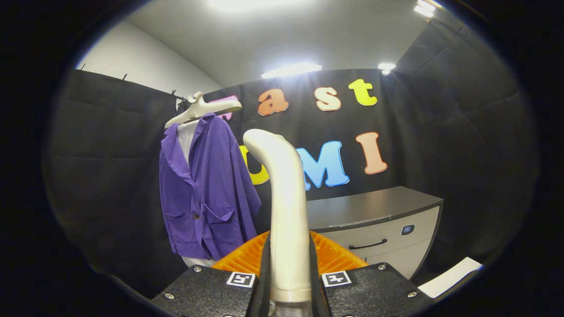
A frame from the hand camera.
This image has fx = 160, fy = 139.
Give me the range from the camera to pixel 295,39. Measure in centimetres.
185.0 centimetres
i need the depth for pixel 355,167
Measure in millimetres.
931 millimetres
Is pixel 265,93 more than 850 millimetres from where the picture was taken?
yes
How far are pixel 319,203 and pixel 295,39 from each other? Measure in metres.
2.581 metres
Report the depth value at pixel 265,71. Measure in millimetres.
2765 millimetres
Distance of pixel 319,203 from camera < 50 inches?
yes
